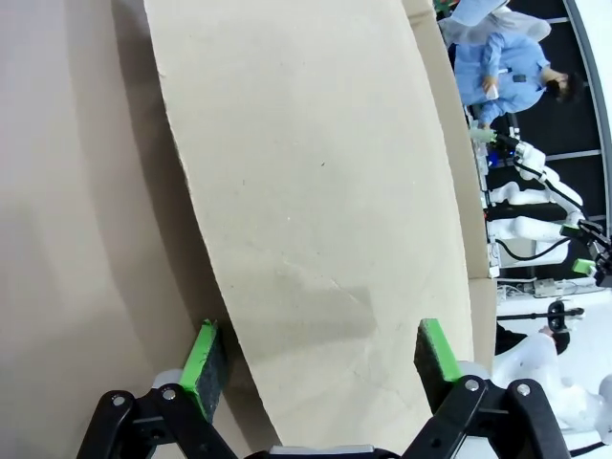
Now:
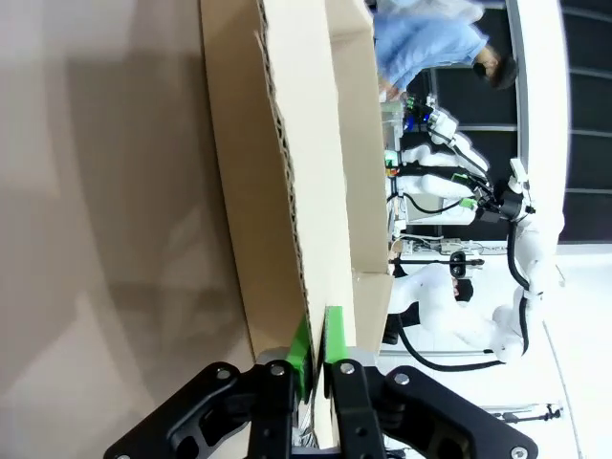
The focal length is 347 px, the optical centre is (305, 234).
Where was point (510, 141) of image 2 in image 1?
[596, 166]
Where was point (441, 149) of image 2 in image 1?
[531, 185]
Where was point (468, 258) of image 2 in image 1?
[566, 308]
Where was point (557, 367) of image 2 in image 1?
out of view
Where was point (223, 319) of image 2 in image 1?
out of view
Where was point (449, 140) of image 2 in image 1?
[540, 174]
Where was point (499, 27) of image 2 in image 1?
[567, 43]
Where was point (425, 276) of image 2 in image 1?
[525, 353]
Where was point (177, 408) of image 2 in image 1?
on the gripper
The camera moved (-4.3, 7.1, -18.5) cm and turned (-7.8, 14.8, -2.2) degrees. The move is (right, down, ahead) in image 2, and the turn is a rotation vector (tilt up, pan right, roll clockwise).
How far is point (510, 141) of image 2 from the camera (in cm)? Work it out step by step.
Same point in image 1: (596, 166)
Lens distortion: too large to triangulate
Estimated depth: about 405.4 cm
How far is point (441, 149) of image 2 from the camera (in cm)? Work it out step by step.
Same point in image 1: (531, 185)
Lens distortion: too large to triangulate
Estimated depth: about 259.1 cm
